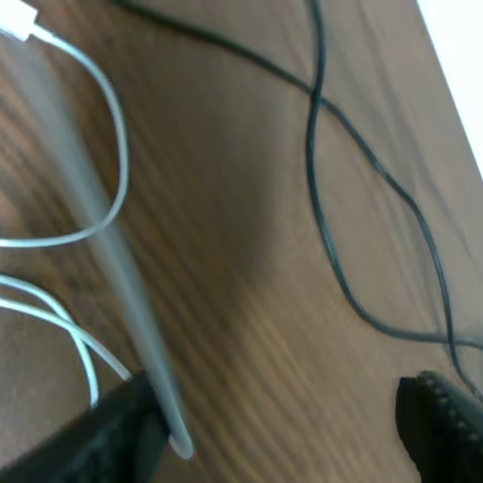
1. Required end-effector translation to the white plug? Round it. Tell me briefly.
11 centimetres to the left, 8 centimetres up and 12 centimetres forward, gripper frame.
